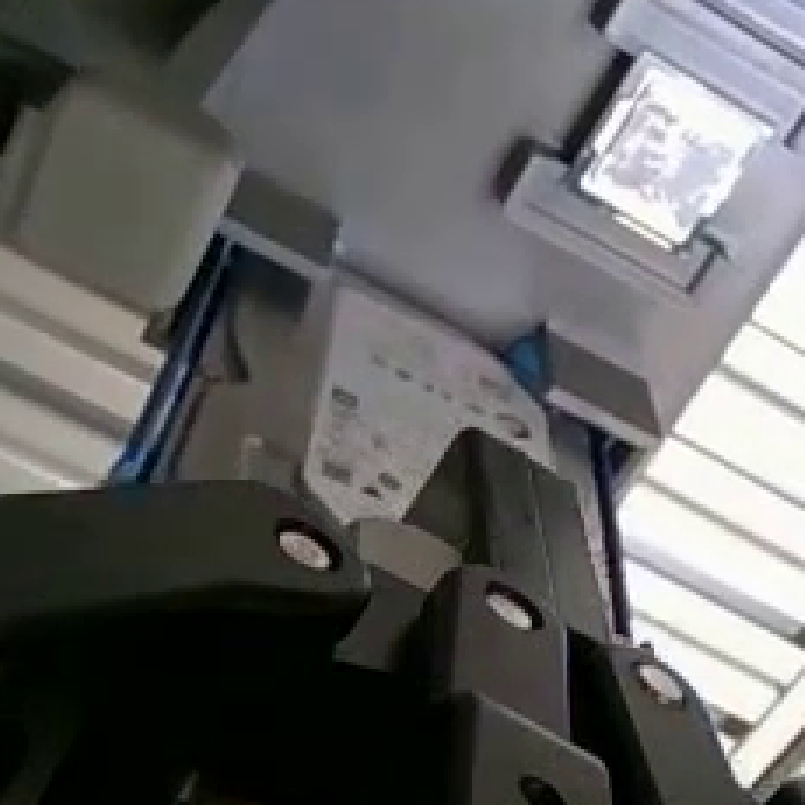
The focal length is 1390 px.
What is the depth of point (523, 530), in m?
0.142
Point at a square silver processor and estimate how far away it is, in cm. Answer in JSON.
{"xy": [673, 145], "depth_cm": 32.9}
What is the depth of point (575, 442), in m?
0.346
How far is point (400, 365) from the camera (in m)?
0.327
